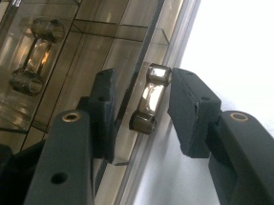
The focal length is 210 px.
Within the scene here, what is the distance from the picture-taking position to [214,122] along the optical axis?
7.6cm

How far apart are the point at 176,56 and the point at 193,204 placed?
74 millimetres

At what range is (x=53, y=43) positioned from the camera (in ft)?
0.30

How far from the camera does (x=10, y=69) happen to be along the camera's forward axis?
0.277 ft

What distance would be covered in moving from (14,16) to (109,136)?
6.1cm

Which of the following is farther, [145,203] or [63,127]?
[145,203]

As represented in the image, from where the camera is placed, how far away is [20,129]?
97 millimetres

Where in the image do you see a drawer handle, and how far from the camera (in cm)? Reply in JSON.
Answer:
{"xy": [149, 97], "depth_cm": 9.7}

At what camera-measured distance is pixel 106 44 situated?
129 millimetres

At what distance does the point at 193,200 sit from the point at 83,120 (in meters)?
0.07

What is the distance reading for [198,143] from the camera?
0.08m

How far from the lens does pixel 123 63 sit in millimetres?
121

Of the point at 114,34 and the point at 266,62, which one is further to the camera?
the point at 114,34

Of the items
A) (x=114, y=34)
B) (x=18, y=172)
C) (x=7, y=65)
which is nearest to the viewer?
(x=18, y=172)

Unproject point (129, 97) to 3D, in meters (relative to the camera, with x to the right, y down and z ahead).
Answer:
(-0.004, -0.002, 0.097)

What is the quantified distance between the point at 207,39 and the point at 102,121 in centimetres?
7.6

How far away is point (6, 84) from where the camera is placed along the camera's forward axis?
8.4 cm

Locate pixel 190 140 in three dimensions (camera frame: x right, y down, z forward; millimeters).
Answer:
(20, 14, 79)
